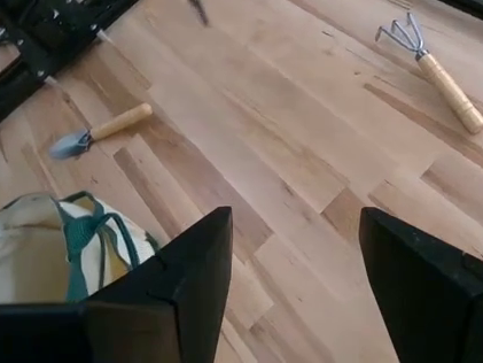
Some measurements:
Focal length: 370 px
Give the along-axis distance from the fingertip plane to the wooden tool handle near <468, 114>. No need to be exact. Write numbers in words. Twenty-four centimetres.
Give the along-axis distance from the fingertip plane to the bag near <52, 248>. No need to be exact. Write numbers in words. Twenty centimetres.
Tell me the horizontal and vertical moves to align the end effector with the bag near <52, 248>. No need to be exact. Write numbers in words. Left twenty-two centimetres, then down fifteen centimetres.
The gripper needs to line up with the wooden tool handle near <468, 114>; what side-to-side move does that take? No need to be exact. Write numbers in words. Right eighteen centimetres.
